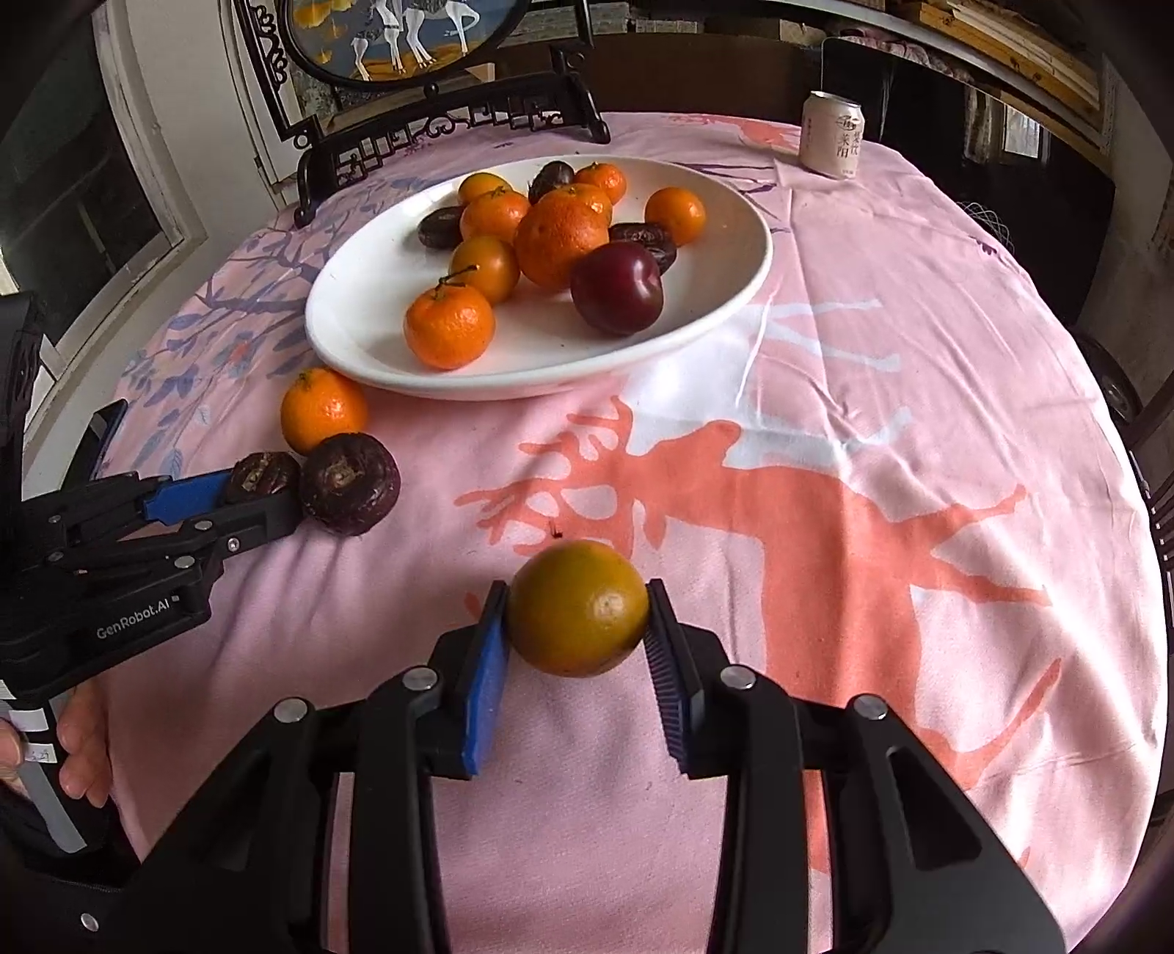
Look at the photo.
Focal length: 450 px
To give the orange at (577, 607) more sideways clearance from the wrinkled dark fruit at (348, 485), which way should the orange at (577, 607) be slid in the image, left or right?
Answer:
right
Along the image's horizontal, which way should someone push the orange at (577, 607) to move it toward the wrinkled dark fruit at (348, 485), right or left?
Answer:
left
